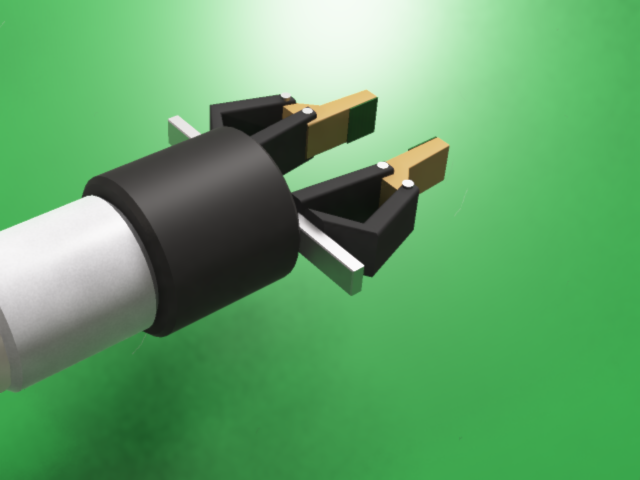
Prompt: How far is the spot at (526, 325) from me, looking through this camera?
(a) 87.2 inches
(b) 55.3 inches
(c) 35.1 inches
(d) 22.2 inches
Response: (d) 22.2 inches

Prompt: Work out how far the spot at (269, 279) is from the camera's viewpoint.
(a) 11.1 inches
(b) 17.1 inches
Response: (b) 17.1 inches

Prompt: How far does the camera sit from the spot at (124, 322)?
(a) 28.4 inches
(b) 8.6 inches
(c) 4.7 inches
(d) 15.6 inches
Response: (d) 15.6 inches

